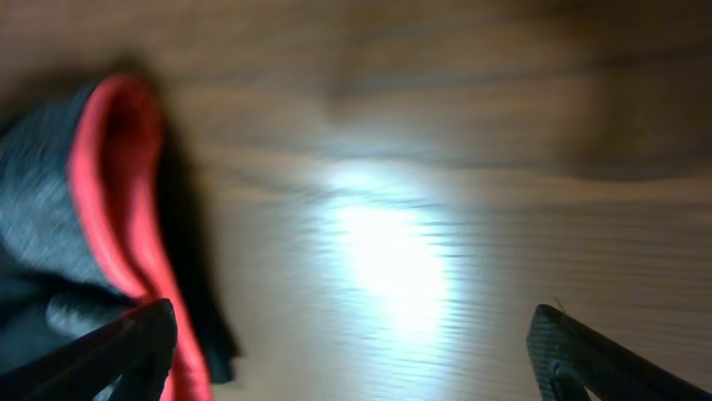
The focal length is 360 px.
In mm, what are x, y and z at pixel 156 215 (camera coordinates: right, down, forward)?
(-88, 7, 161)

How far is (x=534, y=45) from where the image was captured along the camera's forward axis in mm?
113

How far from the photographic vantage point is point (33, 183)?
152 millimetres

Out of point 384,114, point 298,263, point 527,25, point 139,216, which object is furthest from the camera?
point 298,263

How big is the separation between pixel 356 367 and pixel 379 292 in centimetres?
5.5

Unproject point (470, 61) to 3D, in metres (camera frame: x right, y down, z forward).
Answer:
(0.039, -0.046, 0.120)

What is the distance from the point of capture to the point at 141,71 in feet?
0.507

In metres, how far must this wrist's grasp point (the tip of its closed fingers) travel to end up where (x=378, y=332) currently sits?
0.094

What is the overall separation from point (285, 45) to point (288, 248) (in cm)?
9.1

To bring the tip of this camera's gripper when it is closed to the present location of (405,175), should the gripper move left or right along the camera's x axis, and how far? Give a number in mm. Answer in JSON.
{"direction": "right", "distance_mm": 21}

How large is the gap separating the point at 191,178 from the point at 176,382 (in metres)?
0.116

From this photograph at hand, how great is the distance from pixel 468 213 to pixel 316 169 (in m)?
0.064

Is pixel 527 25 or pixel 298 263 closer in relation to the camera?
pixel 527 25

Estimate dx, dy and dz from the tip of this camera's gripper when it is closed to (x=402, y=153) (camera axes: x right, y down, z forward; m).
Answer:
(0.019, -0.052, 0.044)

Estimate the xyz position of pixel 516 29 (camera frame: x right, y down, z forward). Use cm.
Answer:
(5.1, -5.3, 11.2)

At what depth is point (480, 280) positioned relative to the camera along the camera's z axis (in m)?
0.154

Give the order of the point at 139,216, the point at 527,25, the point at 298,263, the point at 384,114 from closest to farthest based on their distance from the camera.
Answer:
the point at 527,25, the point at 384,114, the point at 139,216, the point at 298,263

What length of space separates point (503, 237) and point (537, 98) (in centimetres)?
5.4

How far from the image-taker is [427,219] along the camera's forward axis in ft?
0.487

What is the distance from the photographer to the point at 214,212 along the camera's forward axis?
0.582 feet

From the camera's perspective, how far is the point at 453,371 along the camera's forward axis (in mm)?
179

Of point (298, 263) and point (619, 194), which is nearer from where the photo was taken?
point (619, 194)

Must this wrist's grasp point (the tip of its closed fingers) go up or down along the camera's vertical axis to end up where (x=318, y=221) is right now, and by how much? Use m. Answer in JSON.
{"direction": "up", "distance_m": 0.025}

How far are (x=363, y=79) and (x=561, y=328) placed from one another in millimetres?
98

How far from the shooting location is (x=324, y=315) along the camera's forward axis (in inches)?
7.36

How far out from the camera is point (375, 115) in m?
0.136

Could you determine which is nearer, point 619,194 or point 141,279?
point 619,194
